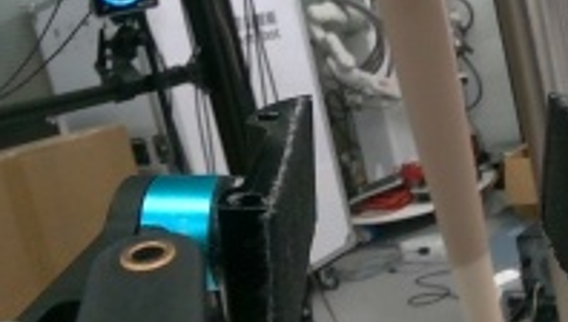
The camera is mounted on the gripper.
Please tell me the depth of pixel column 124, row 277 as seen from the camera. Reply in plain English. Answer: The distance between the camera and pixel column 124, row 277 comes out to 7 centimetres.
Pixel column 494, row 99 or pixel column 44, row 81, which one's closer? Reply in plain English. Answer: In this photo, of pixel column 44, row 81 and pixel column 494, row 99, the one closer to the camera is pixel column 44, row 81.
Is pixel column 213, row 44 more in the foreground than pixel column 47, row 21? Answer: yes
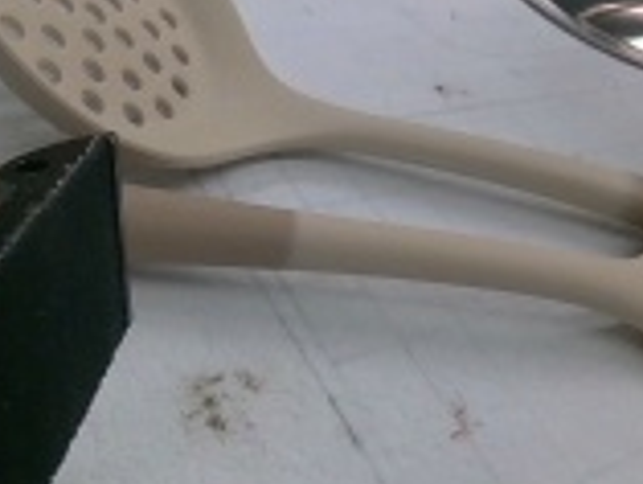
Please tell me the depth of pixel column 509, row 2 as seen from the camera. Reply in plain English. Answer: The distance between the camera and pixel column 509, row 2 comes out to 37 centimetres.
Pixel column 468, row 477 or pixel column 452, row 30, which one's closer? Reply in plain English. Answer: In this photo, of pixel column 452, row 30 and pixel column 468, row 477, the one closer to the camera is pixel column 468, row 477.
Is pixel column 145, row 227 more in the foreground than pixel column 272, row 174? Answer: yes
